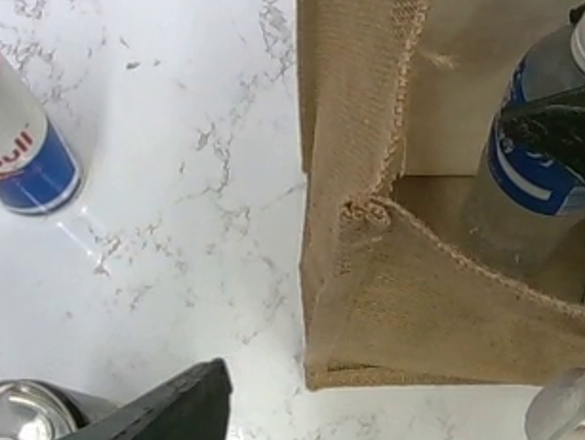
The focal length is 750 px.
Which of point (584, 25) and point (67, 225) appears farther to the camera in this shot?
point (67, 225)

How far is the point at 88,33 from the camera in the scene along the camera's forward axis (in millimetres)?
507

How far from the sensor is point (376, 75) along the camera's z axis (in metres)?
0.232

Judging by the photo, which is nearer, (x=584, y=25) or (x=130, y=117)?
(x=584, y=25)

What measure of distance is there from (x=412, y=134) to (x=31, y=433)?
250 mm

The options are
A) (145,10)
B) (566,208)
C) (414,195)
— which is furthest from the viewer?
(145,10)

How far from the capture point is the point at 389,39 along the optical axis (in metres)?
0.226

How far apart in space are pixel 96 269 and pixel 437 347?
22.9cm

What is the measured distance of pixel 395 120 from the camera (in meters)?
0.190

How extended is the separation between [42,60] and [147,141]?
8.5cm

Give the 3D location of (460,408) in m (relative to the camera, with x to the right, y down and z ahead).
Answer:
(0.097, 0.110, 0.420)

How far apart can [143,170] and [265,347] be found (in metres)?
0.131

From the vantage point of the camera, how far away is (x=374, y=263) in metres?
0.216

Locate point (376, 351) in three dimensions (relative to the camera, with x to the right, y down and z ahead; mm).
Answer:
(39, 61, 341)

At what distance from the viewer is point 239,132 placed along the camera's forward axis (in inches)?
18.94

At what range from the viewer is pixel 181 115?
19.15 inches

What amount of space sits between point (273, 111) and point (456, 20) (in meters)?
0.175

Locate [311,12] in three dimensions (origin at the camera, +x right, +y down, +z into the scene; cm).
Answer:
(0.9, -8.5, 31.9)

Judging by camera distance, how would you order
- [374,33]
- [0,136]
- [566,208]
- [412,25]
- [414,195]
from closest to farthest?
[412,25]
[374,33]
[566,208]
[0,136]
[414,195]

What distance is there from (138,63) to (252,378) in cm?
21.1

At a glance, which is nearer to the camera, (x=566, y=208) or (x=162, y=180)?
(x=566, y=208)

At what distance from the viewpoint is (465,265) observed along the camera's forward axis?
18.0 cm

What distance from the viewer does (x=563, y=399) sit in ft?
0.665
